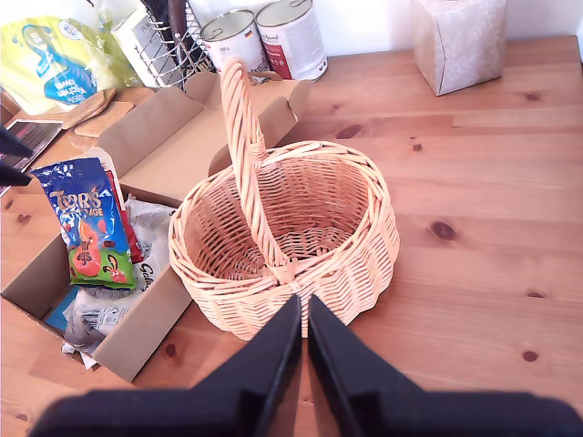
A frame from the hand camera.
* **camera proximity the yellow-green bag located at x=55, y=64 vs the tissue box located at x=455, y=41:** The tissue box.
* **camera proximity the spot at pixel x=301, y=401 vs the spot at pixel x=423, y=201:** The spot at pixel x=301, y=401.
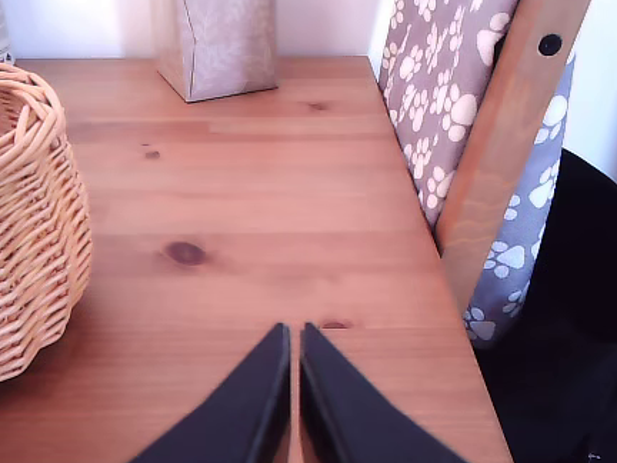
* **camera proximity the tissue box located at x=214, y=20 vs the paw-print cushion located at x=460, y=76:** The paw-print cushion.
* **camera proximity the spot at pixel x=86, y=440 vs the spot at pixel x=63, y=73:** The spot at pixel x=86, y=440.
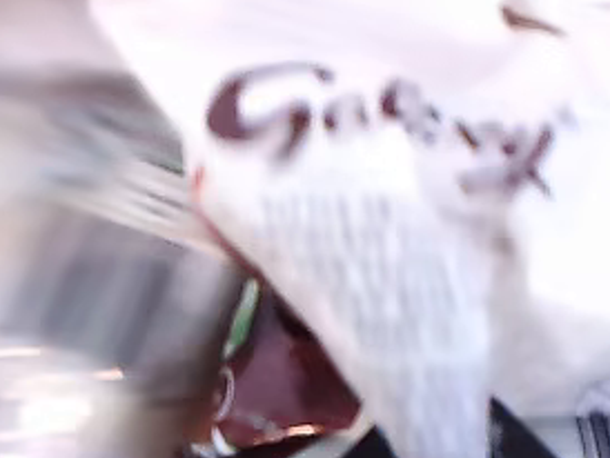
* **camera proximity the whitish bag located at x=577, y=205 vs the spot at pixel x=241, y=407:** The whitish bag located at x=577, y=205.
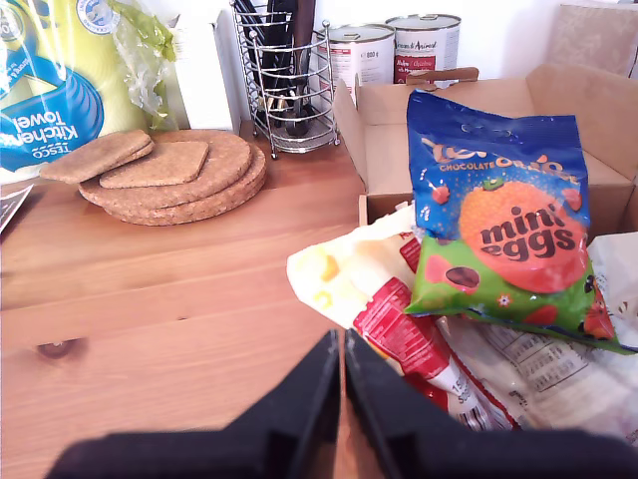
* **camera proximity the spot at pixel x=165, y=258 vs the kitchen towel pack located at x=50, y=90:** The spot at pixel x=165, y=258.
